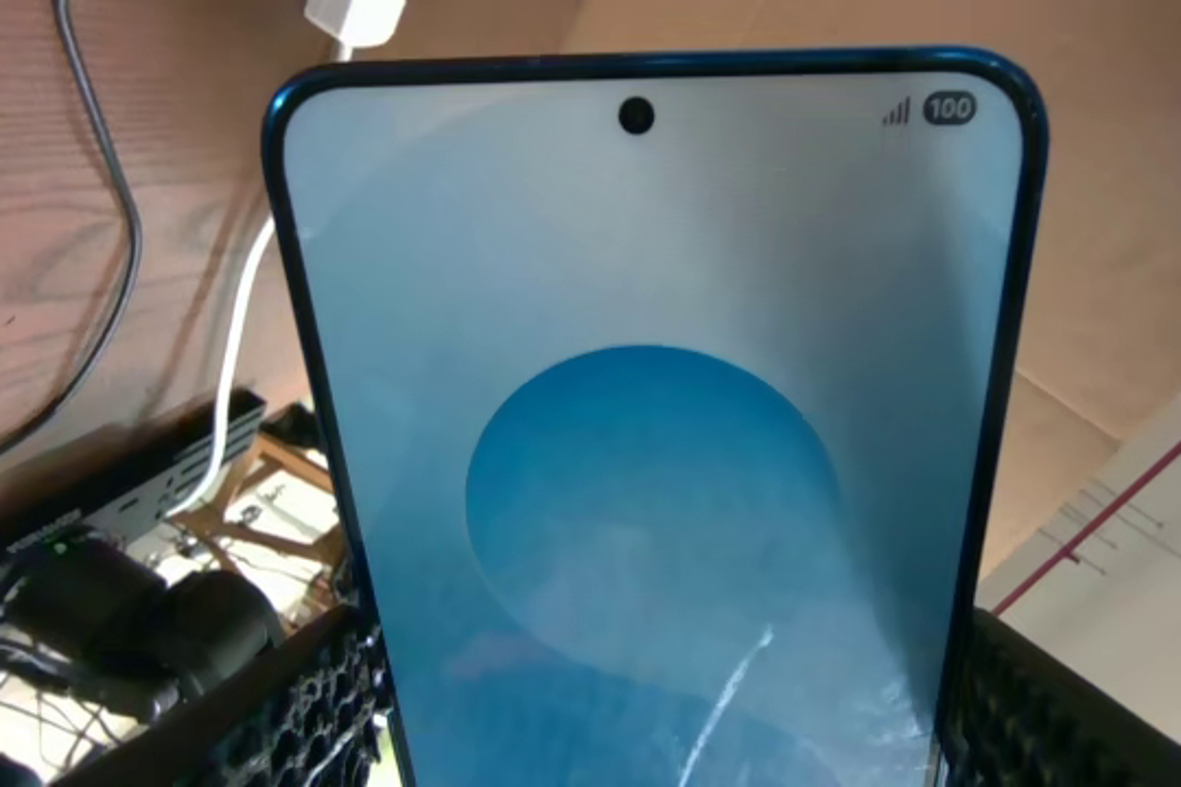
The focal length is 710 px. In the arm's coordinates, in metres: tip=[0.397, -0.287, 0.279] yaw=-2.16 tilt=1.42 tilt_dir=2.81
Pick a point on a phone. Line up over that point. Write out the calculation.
Phone: pixel (652, 440)
Spot straight below the gripper: (660, 645)
Gap right in the picture ≈ 0.025 m
Gap up in the picture ≈ 0.007 m
Picture right, in the arm's axes = (cos(yaw), sin(yaw)) = (cos(-2.16), sin(-2.16)) = (-0.556, -0.831)
Picture up, in the arm's axes = (-sin(yaw), cos(yaw)) = (0.831, -0.556)
Move = gap right × picture right + gap up × picture up = 0.025 × (-0.556, -0.831) + 0.007 × (0.831, -0.556) = (-0.008, -0.025) m
Goal = tip + move = (0.397, -0.287) + (-0.008, -0.025) = (0.389, -0.312) m
Length of the move = √((-0.008)² + (-0.025)²) = 0.026 m
Already lined up (within 0.02 m)? 0.026 ≥ 0.02, so no
